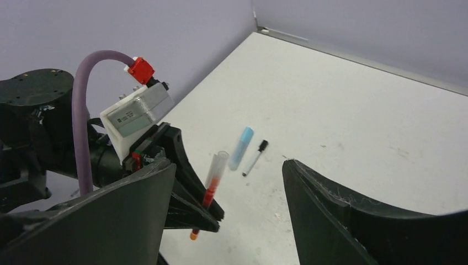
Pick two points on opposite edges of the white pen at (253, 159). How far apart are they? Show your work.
Actual size ≈ 10.4 cm
Edge pixels: (243, 175), (266, 141)
Size in pixels = sqrt((266 - 243)^2 + (175 - 141)^2) = 41 px
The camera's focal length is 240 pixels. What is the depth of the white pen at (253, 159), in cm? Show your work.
Depth = focal length * actual size / size in pixels = 240 * 10.4 / 41 = 60.9 cm
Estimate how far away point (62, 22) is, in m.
0.486
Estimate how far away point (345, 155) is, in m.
0.534
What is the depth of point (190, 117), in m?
0.728
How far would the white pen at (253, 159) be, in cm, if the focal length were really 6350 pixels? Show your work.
Depth = focal length * actual size / size in pixels = 6350 * 10.4 / 41 = 1610.7 cm
